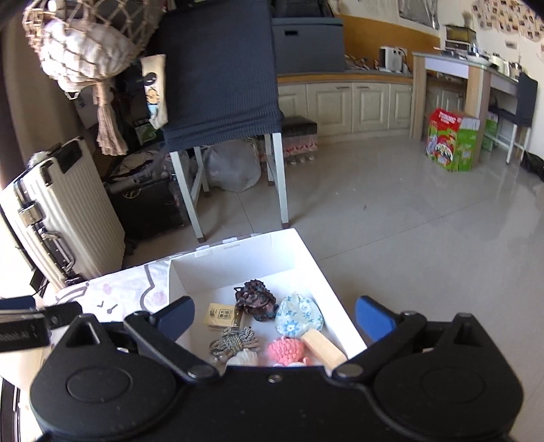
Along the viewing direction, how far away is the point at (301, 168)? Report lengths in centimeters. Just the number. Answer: 137.6
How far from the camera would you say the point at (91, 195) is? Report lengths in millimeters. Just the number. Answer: 665
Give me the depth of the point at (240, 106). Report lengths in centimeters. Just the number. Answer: 66.0
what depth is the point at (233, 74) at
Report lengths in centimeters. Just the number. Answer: 59.2
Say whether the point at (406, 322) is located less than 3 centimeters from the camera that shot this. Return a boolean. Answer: false
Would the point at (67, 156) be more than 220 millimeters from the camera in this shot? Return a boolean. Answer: true
